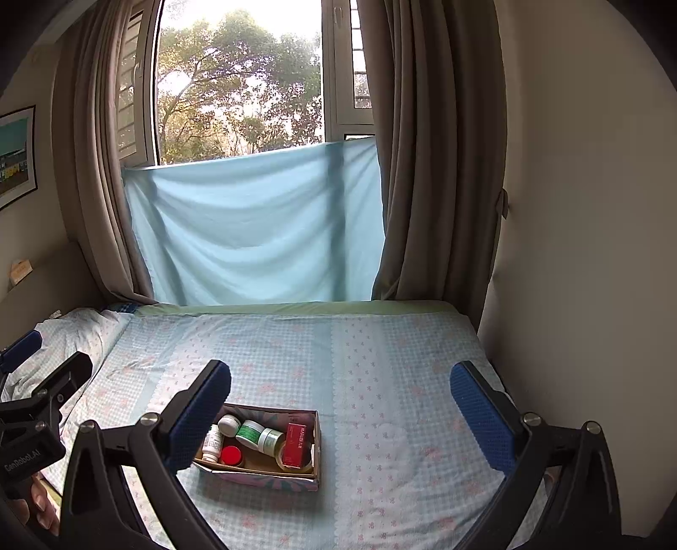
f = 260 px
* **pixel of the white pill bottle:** <213, 443>
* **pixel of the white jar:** <229, 424>
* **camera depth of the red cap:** 48.2 cm
